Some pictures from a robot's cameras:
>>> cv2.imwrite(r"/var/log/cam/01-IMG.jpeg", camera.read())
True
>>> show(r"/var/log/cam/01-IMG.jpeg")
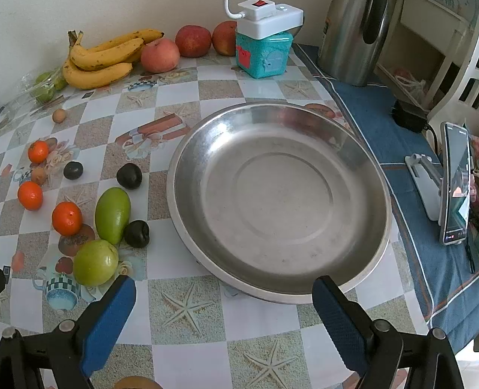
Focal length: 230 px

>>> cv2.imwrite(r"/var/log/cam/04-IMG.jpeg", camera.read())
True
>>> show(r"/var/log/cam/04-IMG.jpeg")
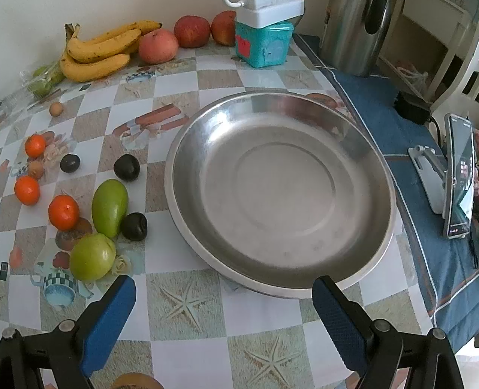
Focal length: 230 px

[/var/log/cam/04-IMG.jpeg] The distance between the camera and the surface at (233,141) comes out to 263 mm.
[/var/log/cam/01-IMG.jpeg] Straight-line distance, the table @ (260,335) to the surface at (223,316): 37 mm.
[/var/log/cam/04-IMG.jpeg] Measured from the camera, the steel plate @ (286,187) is 239 mm away.
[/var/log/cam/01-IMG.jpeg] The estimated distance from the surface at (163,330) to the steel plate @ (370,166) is 280 mm.
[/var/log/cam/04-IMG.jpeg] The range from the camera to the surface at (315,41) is 451 mm.
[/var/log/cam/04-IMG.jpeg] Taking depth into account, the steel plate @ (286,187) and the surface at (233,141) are 81 mm apart.
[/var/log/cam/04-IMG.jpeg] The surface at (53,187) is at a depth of 226 mm.
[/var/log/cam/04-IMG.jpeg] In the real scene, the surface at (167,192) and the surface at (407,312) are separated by 277 mm, point to point.
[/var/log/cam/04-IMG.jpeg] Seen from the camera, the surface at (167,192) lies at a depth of 192 mm.
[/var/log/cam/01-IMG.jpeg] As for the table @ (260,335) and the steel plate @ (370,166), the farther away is the steel plate.
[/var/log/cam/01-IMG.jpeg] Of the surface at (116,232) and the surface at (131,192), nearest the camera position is the surface at (116,232).
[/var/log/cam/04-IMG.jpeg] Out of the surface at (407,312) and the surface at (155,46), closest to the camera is the surface at (407,312).
